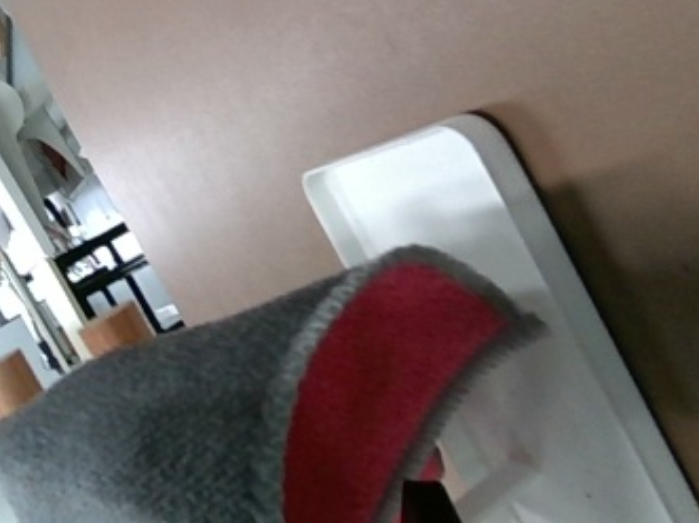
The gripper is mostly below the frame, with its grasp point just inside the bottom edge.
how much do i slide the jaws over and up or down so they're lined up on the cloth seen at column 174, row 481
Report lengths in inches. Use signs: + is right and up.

-0.1, 0.6

